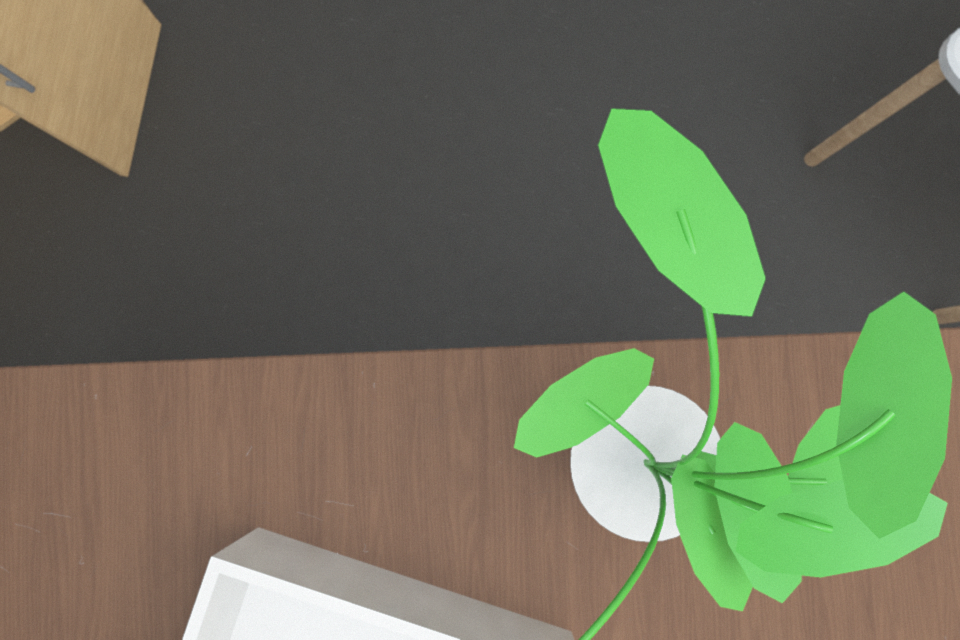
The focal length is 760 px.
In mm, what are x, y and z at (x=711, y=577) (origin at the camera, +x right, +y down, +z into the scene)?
(145, 162, 475)

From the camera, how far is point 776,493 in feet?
1.50

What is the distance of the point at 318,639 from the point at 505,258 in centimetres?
88.2

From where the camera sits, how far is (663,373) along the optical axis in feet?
2.31

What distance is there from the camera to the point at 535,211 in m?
1.45

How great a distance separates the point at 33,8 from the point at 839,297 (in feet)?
4.70

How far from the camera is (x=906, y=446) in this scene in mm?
322

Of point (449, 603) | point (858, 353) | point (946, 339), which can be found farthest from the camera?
point (946, 339)

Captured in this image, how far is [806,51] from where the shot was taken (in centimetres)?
147.3

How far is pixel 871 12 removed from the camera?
148.0 cm

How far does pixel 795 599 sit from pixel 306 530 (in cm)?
44.9

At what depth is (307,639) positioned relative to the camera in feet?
2.23

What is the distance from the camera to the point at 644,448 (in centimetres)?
48.4

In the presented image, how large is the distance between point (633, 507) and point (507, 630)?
153 mm

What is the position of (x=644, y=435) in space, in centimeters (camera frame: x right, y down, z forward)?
(12.9, 9.0, 59.2)

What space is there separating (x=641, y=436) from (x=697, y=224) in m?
0.30

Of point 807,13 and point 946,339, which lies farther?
point 807,13

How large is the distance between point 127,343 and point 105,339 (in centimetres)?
4.3

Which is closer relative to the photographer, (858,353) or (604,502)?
(858,353)

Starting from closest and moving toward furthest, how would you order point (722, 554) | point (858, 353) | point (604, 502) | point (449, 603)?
point (858, 353) < point (722, 554) < point (604, 502) < point (449, 603)

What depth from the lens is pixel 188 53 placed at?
147.9cm

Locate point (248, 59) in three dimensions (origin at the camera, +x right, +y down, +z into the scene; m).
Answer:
(-0.452, -0.509, 1.477)
